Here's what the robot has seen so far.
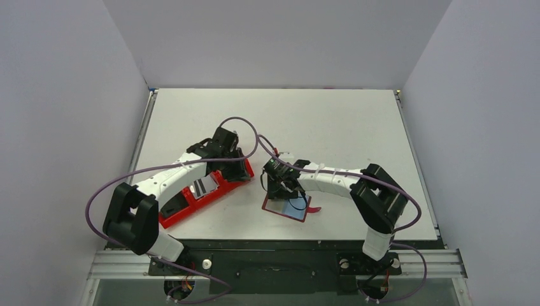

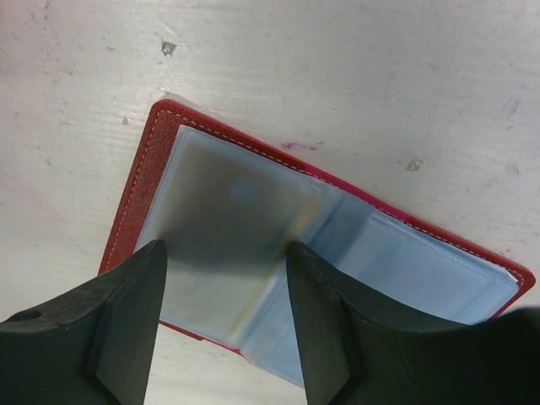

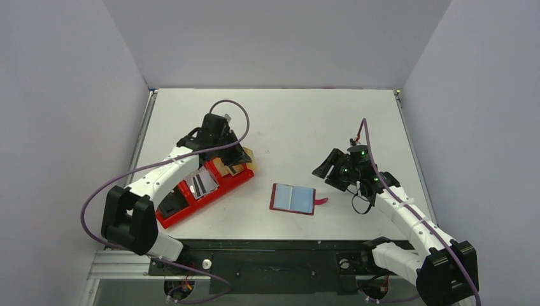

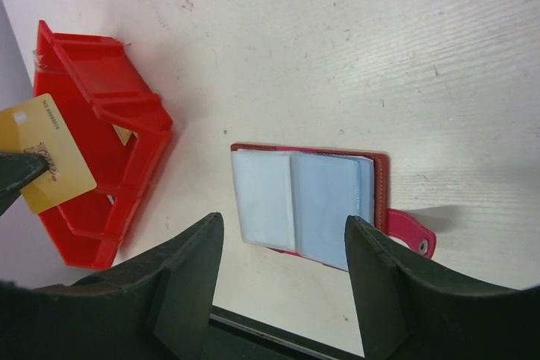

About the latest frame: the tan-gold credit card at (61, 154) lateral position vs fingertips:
0.189 m to the left.
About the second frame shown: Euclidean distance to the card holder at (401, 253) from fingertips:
0.069 m.
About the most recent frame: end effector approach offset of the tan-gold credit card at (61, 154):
0.110 m.
